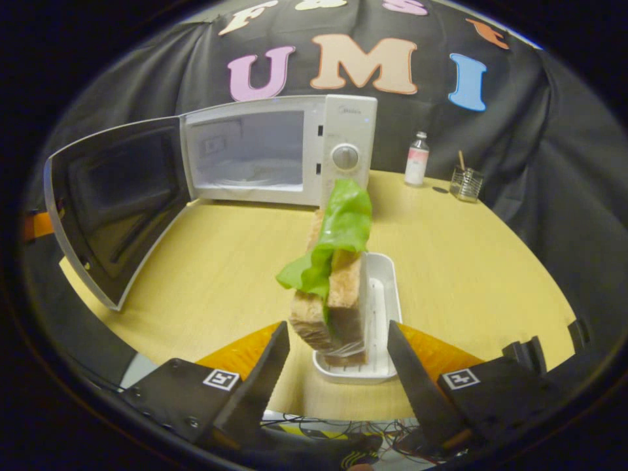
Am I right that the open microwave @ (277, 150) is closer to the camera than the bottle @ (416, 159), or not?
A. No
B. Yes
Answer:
B. Yes
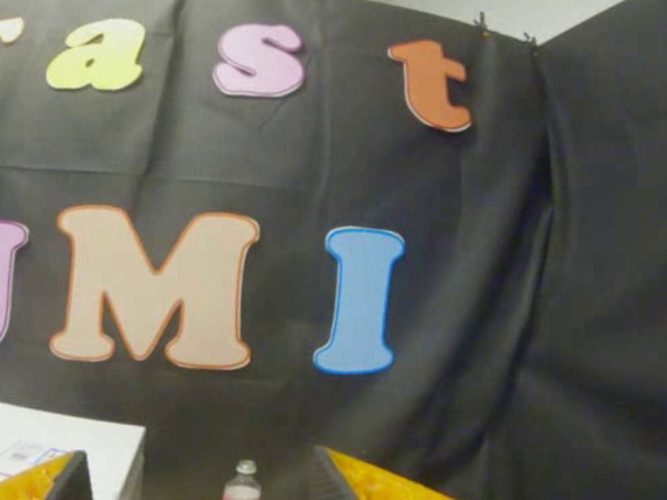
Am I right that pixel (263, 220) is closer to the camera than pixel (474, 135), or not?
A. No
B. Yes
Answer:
B. Yes
